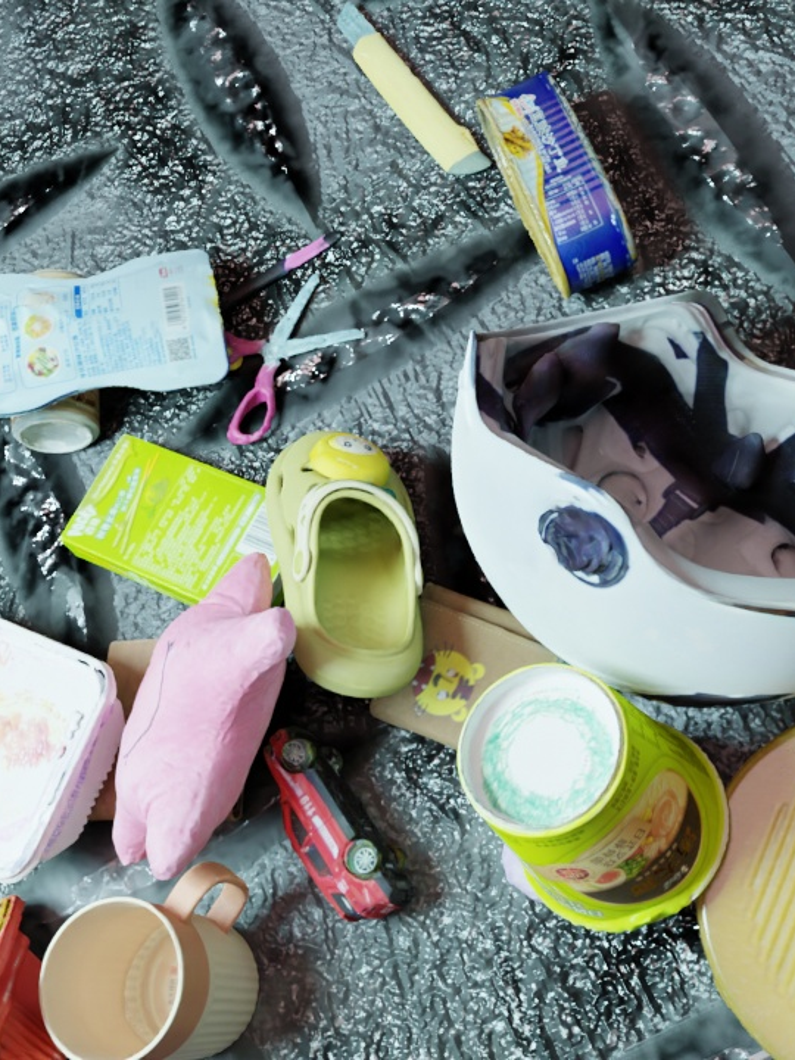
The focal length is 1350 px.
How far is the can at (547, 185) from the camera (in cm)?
83.6
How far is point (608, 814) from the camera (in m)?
0.584
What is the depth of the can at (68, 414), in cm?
92.7
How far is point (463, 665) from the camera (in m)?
0.752
